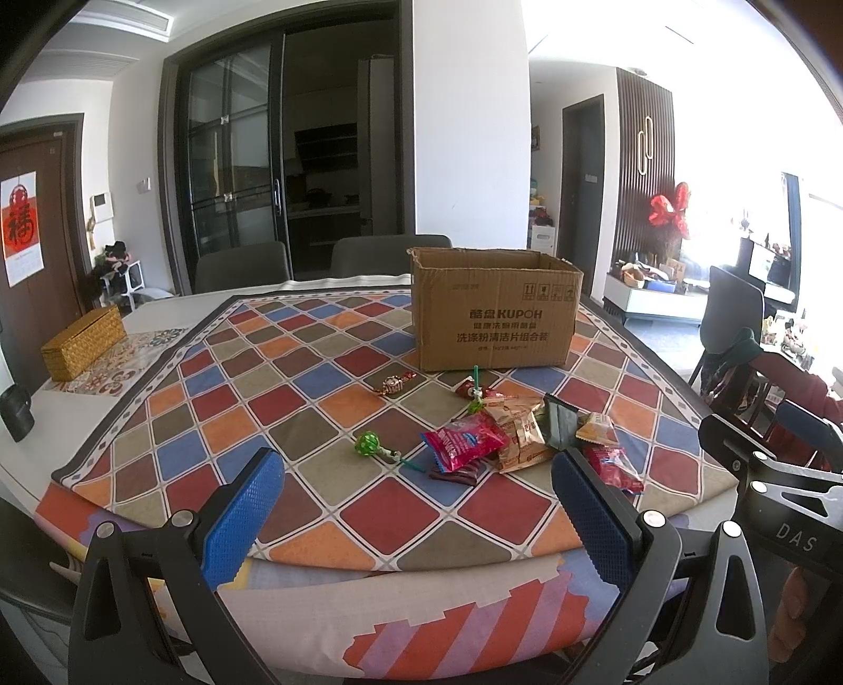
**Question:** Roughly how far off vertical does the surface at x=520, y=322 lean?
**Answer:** approximately 1°

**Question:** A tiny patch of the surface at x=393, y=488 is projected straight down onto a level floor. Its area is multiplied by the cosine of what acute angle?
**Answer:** approximately 0°

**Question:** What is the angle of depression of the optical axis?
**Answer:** approximately 27°

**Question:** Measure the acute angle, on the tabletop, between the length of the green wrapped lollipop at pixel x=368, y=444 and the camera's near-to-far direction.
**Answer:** approximately 80°

